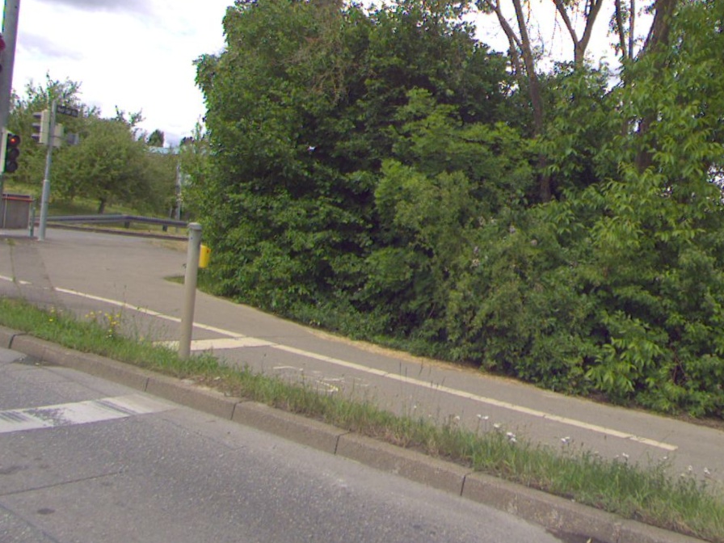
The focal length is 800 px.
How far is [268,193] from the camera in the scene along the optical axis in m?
15.1

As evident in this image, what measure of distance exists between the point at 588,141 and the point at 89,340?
889 cm

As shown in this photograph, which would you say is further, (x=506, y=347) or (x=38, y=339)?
(x=506, y=347)

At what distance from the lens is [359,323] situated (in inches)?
485

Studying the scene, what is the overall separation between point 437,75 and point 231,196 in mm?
4625

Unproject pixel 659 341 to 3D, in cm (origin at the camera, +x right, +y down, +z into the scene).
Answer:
(387, 88, 998)

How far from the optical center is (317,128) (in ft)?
48.3

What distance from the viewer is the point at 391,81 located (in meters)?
13.2

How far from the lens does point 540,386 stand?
33.2 ft

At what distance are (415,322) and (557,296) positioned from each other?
3238 mm

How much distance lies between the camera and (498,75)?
14.6 meters

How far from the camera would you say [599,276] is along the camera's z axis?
10009 millimetres

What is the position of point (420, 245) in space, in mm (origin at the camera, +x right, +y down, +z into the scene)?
(810, -345, 10771)

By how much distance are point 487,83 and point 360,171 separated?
3.35m

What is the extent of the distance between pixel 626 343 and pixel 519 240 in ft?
6.36

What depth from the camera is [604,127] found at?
43.2ft

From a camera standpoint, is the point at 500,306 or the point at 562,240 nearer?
the point at 500,306

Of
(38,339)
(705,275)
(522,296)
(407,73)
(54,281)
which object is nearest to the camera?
(38,339)

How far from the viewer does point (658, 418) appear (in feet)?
29.9

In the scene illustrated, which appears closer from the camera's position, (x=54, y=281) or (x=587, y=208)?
(x=587, y=208)

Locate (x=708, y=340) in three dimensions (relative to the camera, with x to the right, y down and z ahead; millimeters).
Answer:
(4350, 847, 9588)

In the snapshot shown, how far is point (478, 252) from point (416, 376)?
1984 millimetres

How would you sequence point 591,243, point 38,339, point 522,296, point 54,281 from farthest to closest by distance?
point 54,281, point 591,243, point 522,296, point 38,339
